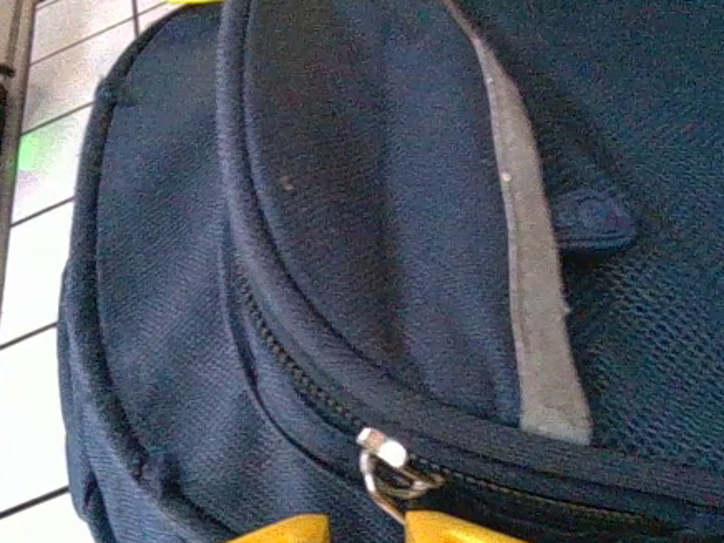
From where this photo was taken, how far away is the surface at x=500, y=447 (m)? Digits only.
0.083

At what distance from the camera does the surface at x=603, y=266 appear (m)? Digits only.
0.110

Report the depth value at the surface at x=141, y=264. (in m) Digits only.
0.135

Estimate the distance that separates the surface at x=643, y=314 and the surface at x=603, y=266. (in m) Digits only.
0.011

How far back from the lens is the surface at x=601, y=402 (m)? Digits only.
0.091

